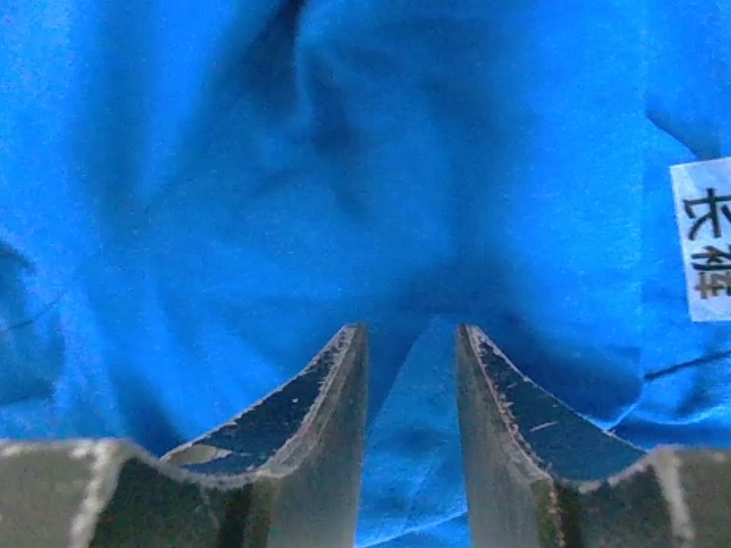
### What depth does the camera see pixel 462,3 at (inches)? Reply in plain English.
In camera coordinates, pixel 462,3 has a depth of 5.2 in.

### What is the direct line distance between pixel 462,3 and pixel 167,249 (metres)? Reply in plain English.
Pixel 462,3 and pixel 167,249 sit about 0.107 m from each other.

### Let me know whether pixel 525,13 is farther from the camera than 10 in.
no

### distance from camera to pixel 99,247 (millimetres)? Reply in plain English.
Pixel 99,247 is at a depth of 187 mm.

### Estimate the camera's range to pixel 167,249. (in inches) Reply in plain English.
Relative to the camera, pixel 167,249 sits at a depth of 7.3 in.

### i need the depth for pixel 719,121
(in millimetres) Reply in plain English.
Looking through the camera, pixel 719,121 is about 135 mm away.

